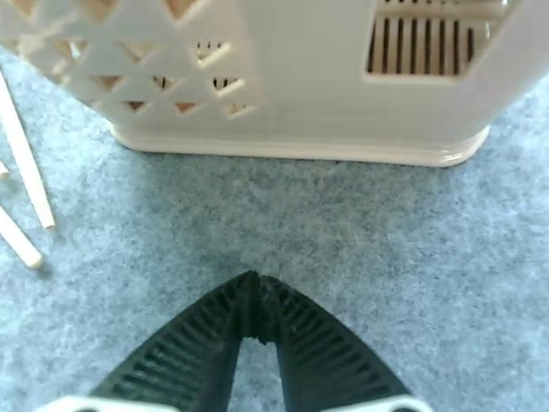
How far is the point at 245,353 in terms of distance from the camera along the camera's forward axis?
0.449 feet

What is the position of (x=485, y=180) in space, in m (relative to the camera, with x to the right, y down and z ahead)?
(0.075, -0.009, 0.141)

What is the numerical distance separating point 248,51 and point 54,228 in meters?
0.112

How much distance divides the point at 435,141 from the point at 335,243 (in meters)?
0.048

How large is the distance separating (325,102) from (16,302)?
5.25 inches

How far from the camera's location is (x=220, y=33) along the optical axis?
0.082 meters

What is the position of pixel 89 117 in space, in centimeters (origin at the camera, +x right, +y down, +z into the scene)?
(-7.4, -3.5, 16.4)

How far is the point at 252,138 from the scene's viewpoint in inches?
5.58

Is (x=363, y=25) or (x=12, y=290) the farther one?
(x=12, y=290)

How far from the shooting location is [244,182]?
0.151 meters

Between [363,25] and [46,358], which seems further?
[46,358]

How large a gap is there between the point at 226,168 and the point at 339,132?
0.047 metres

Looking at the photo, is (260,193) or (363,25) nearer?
(363,25)

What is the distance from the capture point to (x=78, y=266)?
5.98 inches

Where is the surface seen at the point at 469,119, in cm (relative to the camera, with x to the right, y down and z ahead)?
(5.4, -2.4, 11.2)

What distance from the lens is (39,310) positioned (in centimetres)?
15.0

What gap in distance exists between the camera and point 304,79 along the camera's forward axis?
9.7 cm

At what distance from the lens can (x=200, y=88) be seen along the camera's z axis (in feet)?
0.352

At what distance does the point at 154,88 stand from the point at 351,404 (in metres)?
0.091

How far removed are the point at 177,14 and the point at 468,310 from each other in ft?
0.403

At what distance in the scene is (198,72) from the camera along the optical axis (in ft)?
0.326

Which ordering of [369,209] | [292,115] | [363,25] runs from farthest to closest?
[369,209] > [292,115] > [363,25]

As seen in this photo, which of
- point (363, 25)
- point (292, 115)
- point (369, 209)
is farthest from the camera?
point (369, 209)
